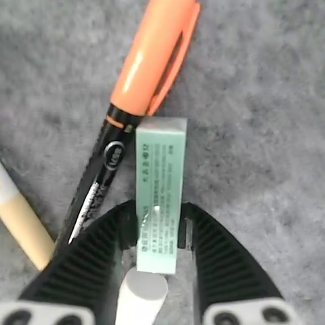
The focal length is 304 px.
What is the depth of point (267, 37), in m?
0.101
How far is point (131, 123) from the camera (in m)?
0.105
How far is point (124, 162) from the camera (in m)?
0.123
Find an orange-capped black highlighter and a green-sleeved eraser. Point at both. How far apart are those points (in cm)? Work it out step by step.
Orange-capped black highlighter: pixel (155, 51), depth ≈ 9.6 cm
Green-sleeved eraser: pixel (159, 170), depth ≈ 10.9 cm
Gap in the image plane ≈ 3.8 cm
Depth gap = 10.9 - 9.6 = 1.3 cm
Distance = √(gap in the image plane² + depth gap²) = √(3.8² + 1.3²) = 4.0 cm
